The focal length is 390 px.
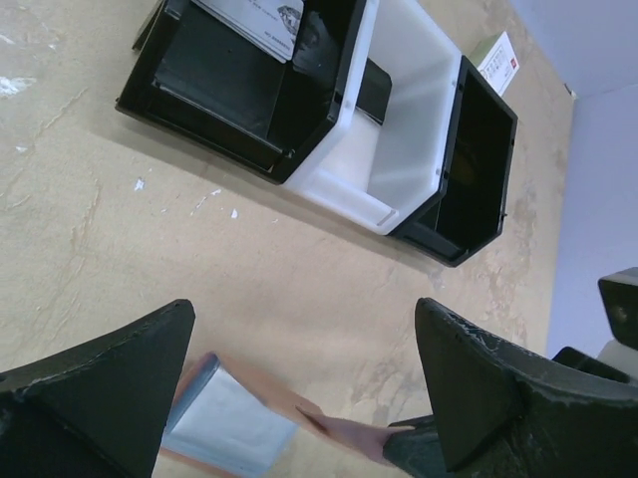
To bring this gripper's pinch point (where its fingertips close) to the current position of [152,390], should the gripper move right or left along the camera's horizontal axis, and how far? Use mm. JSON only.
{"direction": "left", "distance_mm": 41}

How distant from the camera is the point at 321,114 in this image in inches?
10.48

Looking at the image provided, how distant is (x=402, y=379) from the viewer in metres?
0.426

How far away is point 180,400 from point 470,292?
1.279ft

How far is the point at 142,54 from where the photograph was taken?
0.674ft

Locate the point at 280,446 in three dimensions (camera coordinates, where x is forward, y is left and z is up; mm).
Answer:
(298, 34, -158)

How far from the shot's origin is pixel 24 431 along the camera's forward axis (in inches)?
2.48

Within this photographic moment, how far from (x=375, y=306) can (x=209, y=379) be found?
0.636 feet

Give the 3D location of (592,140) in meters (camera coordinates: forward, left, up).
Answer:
(0.746, -0.523, 0.198)

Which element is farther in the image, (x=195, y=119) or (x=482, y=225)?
(x=482, y=225)

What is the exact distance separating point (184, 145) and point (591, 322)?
698 millimetres

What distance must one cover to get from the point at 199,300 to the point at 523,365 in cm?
24.1

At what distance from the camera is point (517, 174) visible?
1.990ft

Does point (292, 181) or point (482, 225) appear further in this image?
point (482, 225)

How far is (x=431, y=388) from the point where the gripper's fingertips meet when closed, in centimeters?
5.4

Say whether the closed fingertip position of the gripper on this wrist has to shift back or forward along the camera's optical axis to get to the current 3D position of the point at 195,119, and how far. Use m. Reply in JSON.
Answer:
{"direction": "forward", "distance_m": 0.093}

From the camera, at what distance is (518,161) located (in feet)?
2.000

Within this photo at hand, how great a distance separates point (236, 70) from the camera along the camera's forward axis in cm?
29.8

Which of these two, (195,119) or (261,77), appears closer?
(195,119)

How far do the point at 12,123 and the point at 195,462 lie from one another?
0.819ft

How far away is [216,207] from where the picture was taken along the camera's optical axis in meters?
0.291

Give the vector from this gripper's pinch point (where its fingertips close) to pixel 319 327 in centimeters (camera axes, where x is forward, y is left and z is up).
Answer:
(20.5, -0.4, -5.2)

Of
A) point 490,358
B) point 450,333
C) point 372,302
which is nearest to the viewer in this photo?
point 490,358

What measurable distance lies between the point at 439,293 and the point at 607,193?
1.519 feet

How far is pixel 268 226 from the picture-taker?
1.049ft

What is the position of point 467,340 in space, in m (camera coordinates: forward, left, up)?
(0.099, -0.037, -0.025)

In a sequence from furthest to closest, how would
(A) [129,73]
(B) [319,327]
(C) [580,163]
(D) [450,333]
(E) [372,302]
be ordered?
(C) [580,163] > (E) [372,302] > (B) [319,327] > (A) [129,73] > (D) [450,333]
